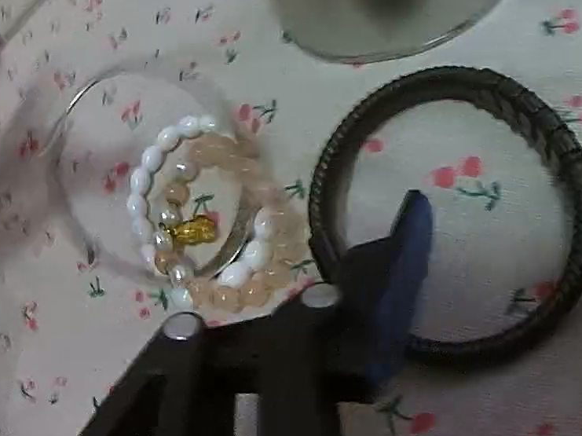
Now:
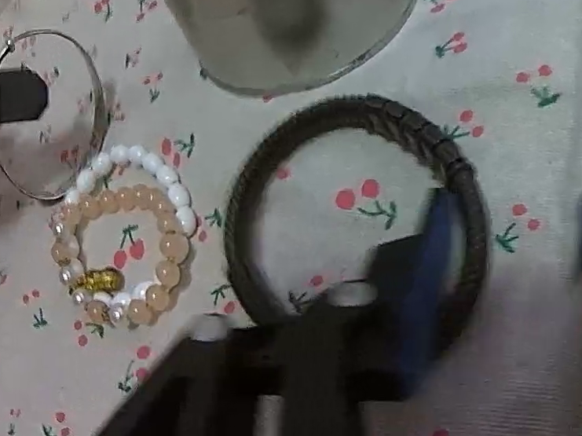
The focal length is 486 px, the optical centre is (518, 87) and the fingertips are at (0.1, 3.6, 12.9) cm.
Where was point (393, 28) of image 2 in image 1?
out of view
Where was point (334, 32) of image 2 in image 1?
out of view
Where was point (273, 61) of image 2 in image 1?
[365, 27]
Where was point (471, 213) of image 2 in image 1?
out of view
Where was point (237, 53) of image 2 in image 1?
[325, 17]
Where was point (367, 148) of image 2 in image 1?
[470, 124]
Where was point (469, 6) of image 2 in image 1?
out of view
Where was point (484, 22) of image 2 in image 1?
out of view
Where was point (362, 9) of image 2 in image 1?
out of view
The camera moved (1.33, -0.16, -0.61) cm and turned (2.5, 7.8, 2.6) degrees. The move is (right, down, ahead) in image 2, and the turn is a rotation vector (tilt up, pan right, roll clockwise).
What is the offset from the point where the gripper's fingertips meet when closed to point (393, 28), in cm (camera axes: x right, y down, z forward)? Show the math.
Same point in image 1: out of view, so can't triangulate
Depth by eye ≈ 16.6 cm
Right of the camera ≈ -4.4 cm
Down from the camera ≈ -2.1 cm
From the fingertips = (right, down, depth) - fingertips = (-4.4, -2.1, 16.6) - (0.1, 3.6, 12.9) = (-4.5, -5.7, 3.7) cm
Would closing now pinch that exact spot? no
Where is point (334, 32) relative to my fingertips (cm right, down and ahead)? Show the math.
Same point in image 1: out of view, so can't triangulate
Depth by eye ≈ 14.6 cm
Right of the camera ≈ -5.9 cm
Down from the camera ≈ -1.7 cm
From the fingertips = (right, down, depth) - fingertips = (-5.9, -1.7, 14.6) - (0.1, 3.6, 12.9) = (-6.0, -5.3, 1.7) cm
Would closing now pinch that exact spot? no
